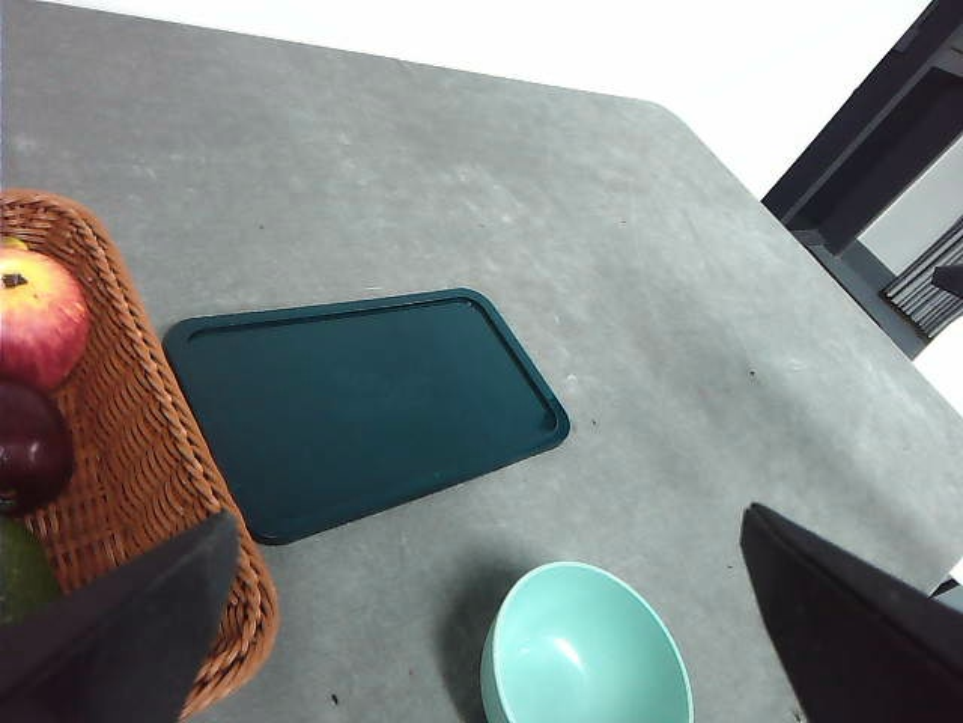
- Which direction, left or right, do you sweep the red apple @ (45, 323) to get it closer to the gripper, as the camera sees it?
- right
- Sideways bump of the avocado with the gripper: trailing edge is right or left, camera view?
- right
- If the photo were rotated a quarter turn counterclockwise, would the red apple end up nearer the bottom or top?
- bottom
